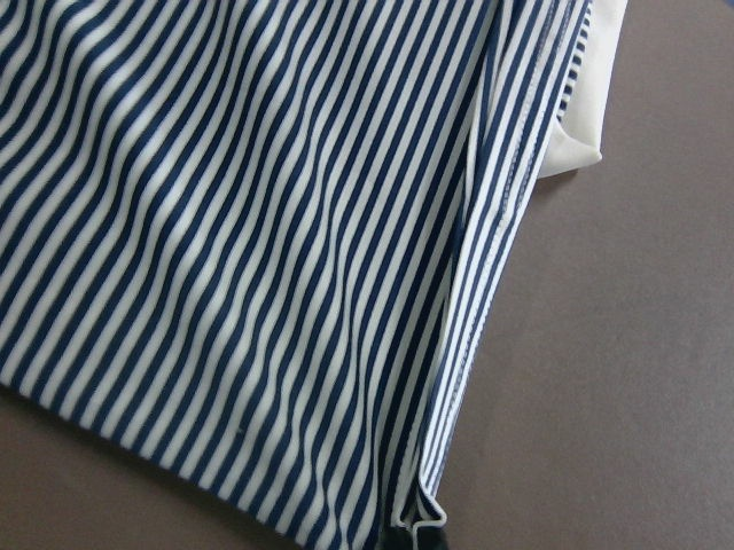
farthest of pixel (x=583, y=215) and pixel (x=343, y=361):
pixel (x=583, y=215)
pixel (x=657, y=489) distance from lens:
21 centimeters
pixel (x=20, y=400) z distance from camera:
16 centimeters
real distance pixel (x=343, y=361) to pixel (x=583, y=215):
12 centimeters
range pixel (x=284, y=312) to pixel (x=478, y=492):
9 centimeters
viewer distance to pixel (x=478, y=492):
19 centimeters
pixel (x=284, y=312)/pixel (x=545, y=296) closer to camera:
pixel (x=284, y=312)
